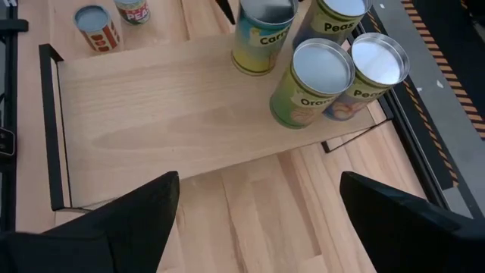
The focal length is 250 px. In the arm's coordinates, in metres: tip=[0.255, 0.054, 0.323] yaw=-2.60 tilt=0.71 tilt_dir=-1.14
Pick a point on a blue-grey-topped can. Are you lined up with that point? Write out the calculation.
Blue-grey-topped can: pixel (267, 15)
Spot straight below the gripper: (229, 215)
Error right in the image ≈ 0.027 m
Error up in the image ≈ 0.209 m
Image right, in the arm's axes = (cos(yaw), sin(yaw)) = (cos(-2.60), sin(-2.60)) = (-0.857, -0.516)
Image up, in the arm's axes = (-sin(yaw), cos(yaw)) = (0.516, -0.857)
Move = error right × image right + error up × image up = 0.027 × (-0.857, -0.516) + 0.209 × (0.516, -0.857) = (0.085, -0.193) m
Target = tip + move = (0.255, 0.054) + (0.085, -0.193) = (0.340, -0.139) m
Length of the move = √(0.085² + (-0.193)²) = 0.211 m
Lined up (within 0.02 m)? 0.211 ≥ 0.02, so no
